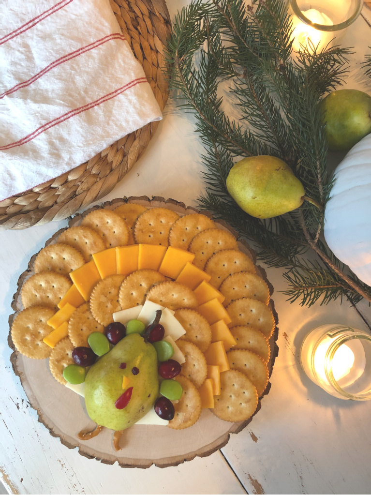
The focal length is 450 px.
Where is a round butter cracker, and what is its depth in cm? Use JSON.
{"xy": [32, 331], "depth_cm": 41.3}
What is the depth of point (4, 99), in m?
0.40
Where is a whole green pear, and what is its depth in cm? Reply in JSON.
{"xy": [112, 382], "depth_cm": 37.5}
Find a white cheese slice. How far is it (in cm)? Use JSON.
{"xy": [171, 324], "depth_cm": 40.9}
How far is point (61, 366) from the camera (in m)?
0.41
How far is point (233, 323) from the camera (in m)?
0.43
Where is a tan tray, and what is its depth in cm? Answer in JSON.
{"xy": [137, 436], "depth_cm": 41.9}
